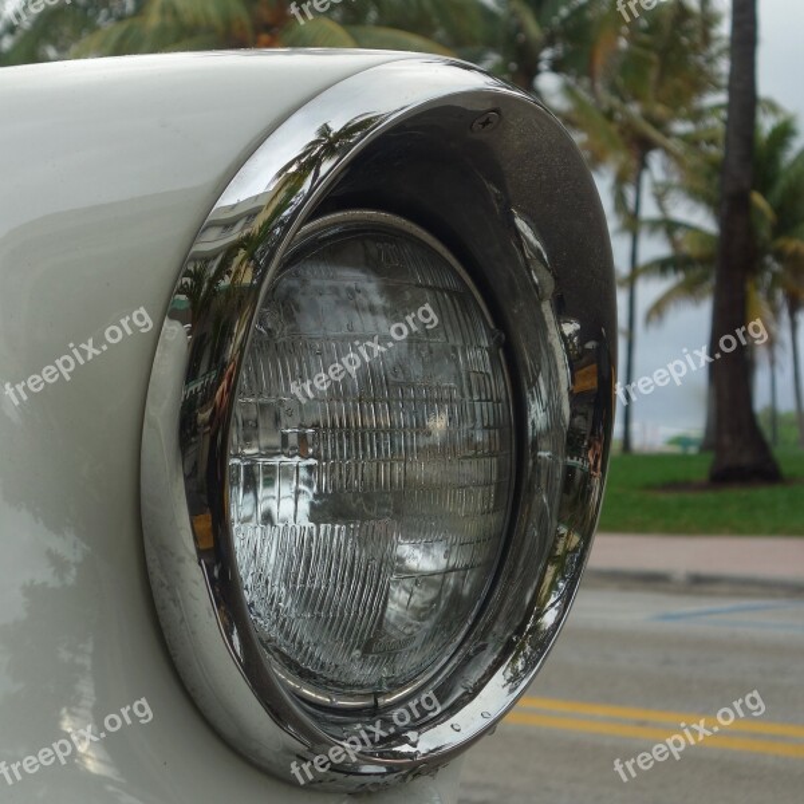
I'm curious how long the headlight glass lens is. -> Probably 6.9 inches.
